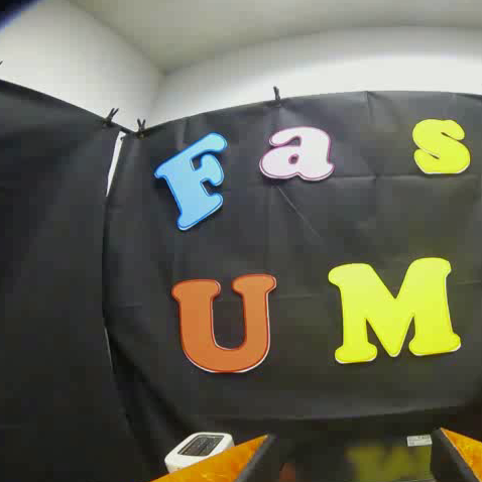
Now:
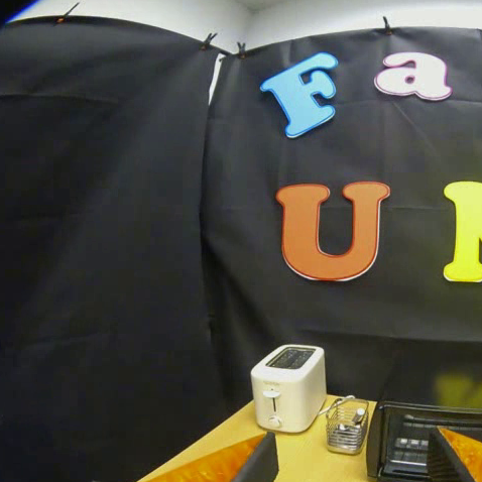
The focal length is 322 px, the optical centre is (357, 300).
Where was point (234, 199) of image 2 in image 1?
[133, 292]
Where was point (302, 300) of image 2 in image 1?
[206, 390]
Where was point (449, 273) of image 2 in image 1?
[340, 356]
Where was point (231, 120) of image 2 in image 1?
[129, 208]
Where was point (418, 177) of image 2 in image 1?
[303, 265]
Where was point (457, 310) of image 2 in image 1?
[354, 387]
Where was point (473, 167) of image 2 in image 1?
[356, 247]
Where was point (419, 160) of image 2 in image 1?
[303, 247]
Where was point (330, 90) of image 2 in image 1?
[218, 176]
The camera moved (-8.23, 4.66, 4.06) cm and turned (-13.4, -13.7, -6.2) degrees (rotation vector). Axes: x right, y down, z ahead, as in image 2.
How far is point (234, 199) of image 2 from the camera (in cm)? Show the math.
Match in image 1: (133, 292)
Lens distortion: too large to triangulate
Depth by eye ≈ 79.6 cm
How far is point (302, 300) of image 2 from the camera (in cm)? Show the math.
Match in image 1: (206, 390)
Lens distortion: too large to triangulate
Depth by eye ≈ 85.6 cm
